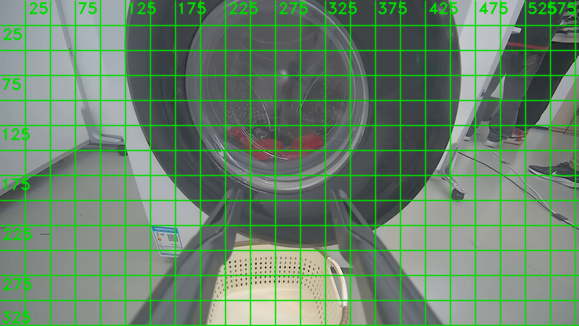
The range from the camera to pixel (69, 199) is 766 mm.
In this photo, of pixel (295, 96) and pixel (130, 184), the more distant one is pixel (130, 184).
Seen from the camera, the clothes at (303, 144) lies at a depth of 467 mm.
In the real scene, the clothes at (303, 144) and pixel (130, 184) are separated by 808 mm, point to point.
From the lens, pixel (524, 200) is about 1065 mm away.
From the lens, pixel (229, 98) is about 423 mm away.
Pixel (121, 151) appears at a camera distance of 1072 mm.
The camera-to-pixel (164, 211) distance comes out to 501 mm.
